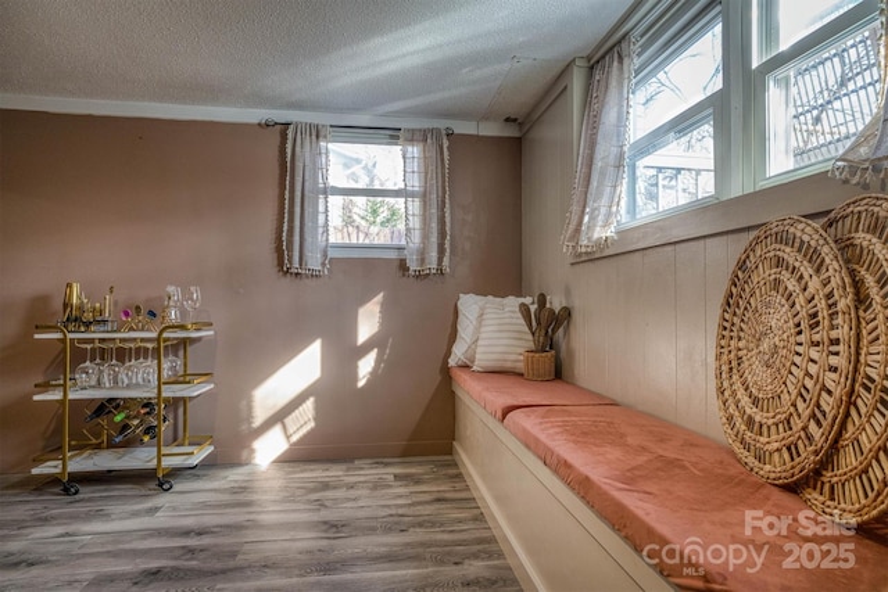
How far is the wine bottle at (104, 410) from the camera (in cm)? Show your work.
Opposite edges: (87, 414), (122, 403)
Actual size ≈ 22.3 cm
Apparent size = √((122 − 87)² + (414 − 403)²) = 37 px
Focal length ≈ 470 px
Depth = focal length × actual size ÷ apparent size = 470 × 22.3 ÷ 37 = 283.3 cm
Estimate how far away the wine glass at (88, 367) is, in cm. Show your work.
Opposite edges: (90, 343), (84, 388)
Actual size ≈ 26.4 cm
Apparent size = √((90 − 84)² + (388 − 343)²) = 45 px
Depth = focal length × actual size ÷ apparent size = 470 × 26.4 ÷ 45 = 275.7 cm
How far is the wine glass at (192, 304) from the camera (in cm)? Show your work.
Opposite edges: (190, 286), (193, 322)
Actual size ≈ 22.7 cm
Apparent size = √((193 − 190)² + (322 − 286)²) = 36 px
Depth = focal length × actual size ÷ apparent size = 470 × 22.7 ÷ 36 = 296.4 cm
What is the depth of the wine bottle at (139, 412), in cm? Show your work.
Opposite edges: (113, 417), (156, 409)
Actual size ≈ 26.3 cm
Apparent size = √((156 − 113)² + (417 − 409)²) = 44 px
Depth = focal length × actual size ÷ apparent size = 470 × 26.3 ÷ 44 = 280.9 cm
